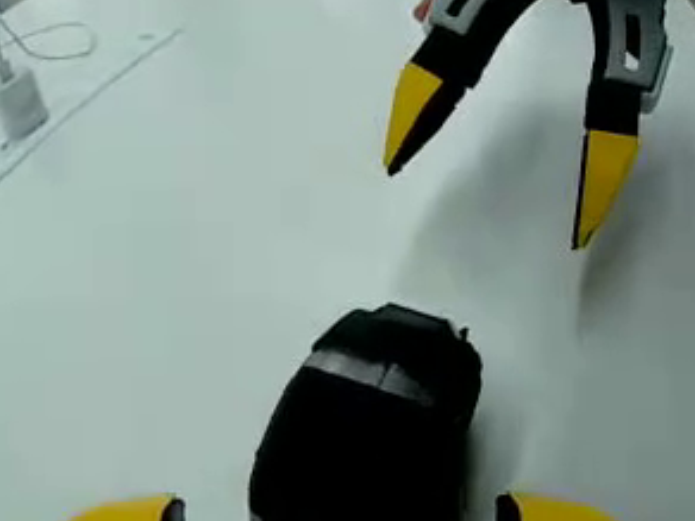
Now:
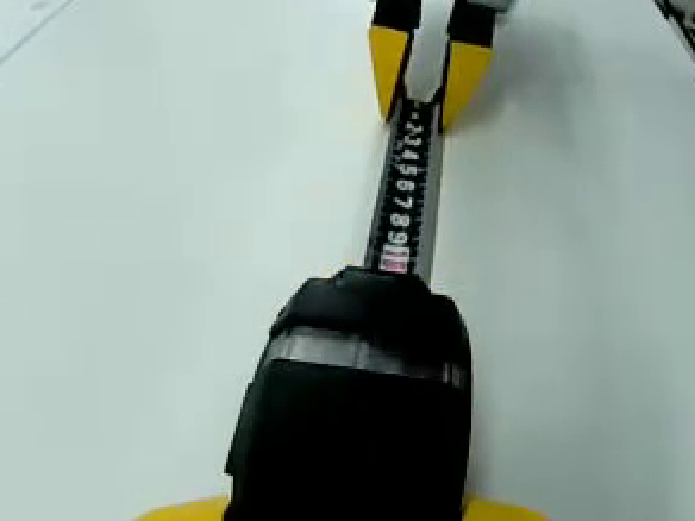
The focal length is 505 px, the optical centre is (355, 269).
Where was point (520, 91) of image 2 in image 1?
hidden
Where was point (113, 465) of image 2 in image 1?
[165, 448]
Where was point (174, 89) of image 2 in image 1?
[267, 126]
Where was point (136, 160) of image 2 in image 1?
[226, 188]
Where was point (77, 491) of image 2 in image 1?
[129, 466]
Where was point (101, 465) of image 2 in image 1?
[154, 446]
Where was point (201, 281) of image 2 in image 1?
[269, 301]
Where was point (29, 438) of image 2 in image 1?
[95, 416]
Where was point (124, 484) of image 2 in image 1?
[172, 465]
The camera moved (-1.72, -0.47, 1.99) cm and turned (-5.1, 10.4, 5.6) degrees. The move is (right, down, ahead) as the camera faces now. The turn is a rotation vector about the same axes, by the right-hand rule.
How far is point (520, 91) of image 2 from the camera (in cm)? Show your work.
Same point in image 1: hidden, so can't triangulate
Estimated depth ≈ 29.5 cm
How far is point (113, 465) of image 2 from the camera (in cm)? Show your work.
Same point in image 1: (165, 448)
Lens distortion: too large to triangulate
Estimated depth ≈ 16.0 cm
